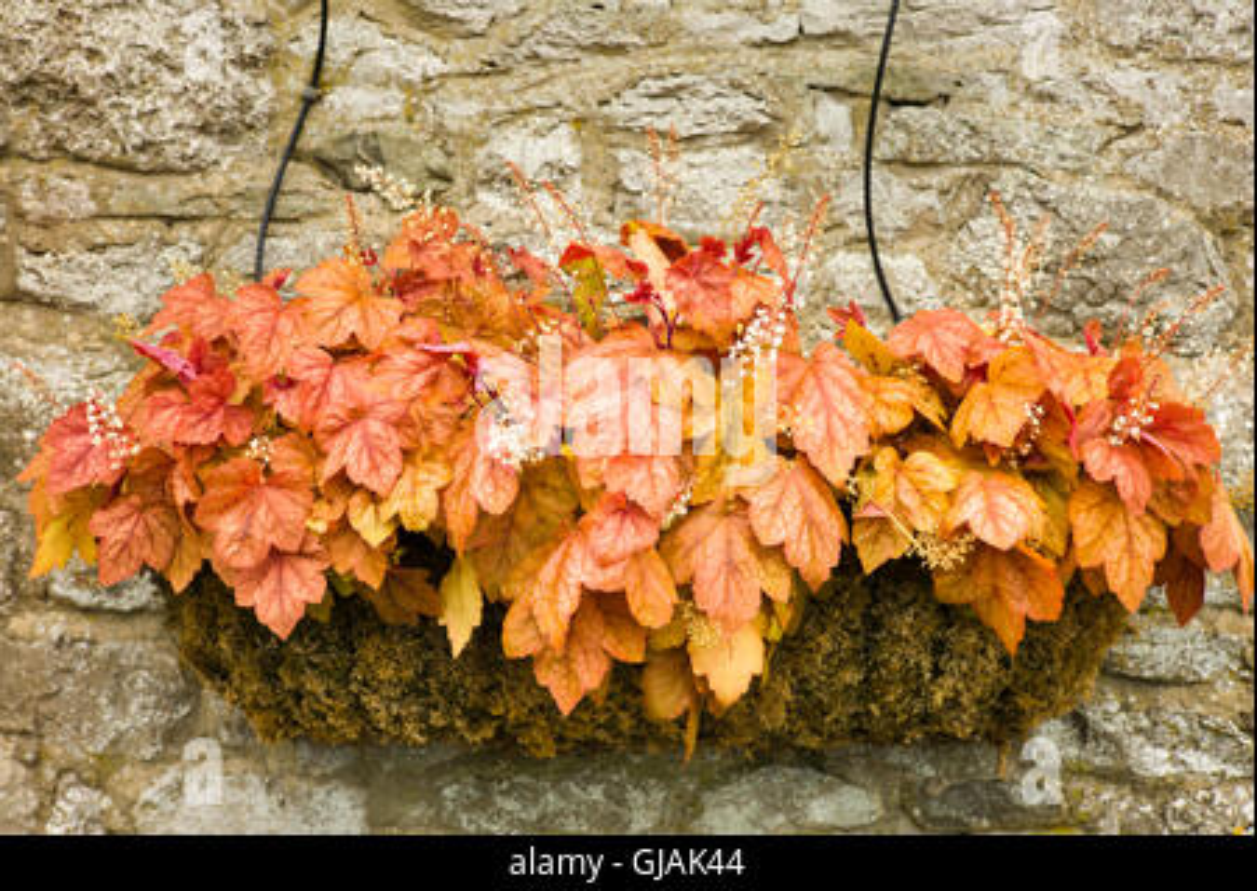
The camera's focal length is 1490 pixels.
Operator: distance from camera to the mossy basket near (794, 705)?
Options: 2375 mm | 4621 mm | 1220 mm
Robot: 1220 mm
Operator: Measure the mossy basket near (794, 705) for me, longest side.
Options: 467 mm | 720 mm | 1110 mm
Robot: 720 mm
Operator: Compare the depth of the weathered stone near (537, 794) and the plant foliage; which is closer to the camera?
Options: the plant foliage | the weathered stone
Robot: the plant foliage
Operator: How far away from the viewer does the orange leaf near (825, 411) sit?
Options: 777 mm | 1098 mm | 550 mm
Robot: 1098 mm
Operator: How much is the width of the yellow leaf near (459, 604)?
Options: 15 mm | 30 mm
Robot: 30 mm
